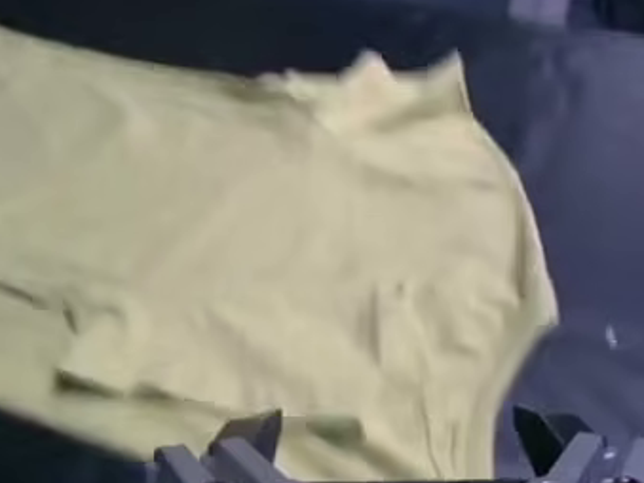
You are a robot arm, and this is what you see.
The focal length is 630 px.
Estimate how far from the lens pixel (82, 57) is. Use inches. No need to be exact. 24
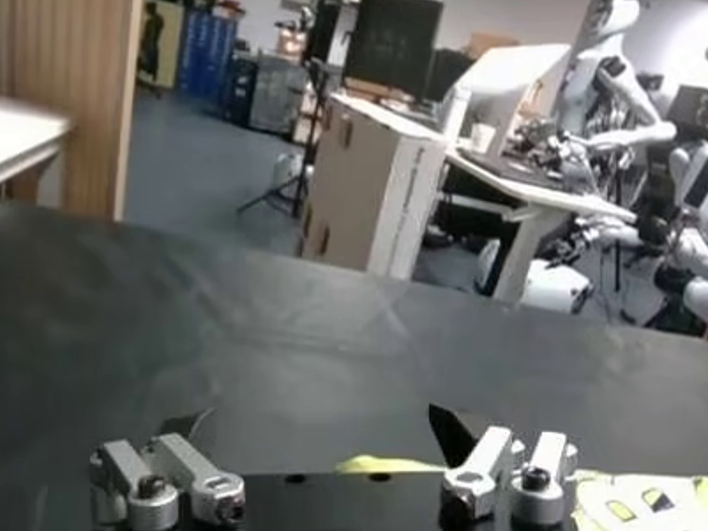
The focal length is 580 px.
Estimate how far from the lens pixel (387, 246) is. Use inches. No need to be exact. 51
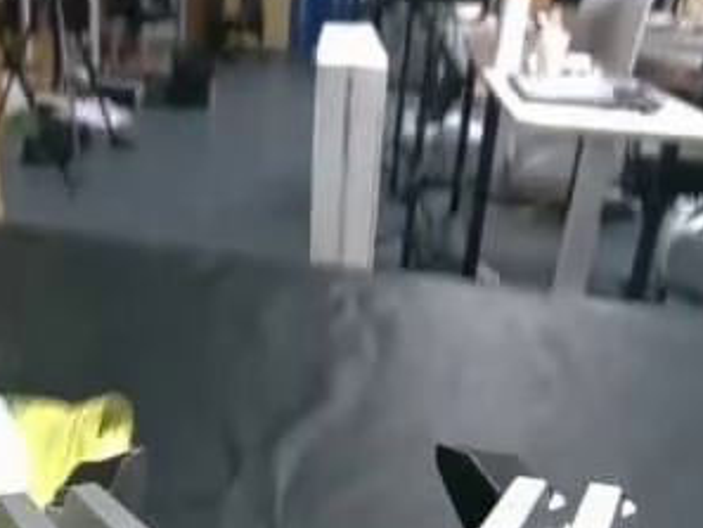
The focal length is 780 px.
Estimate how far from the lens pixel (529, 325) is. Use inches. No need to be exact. 24
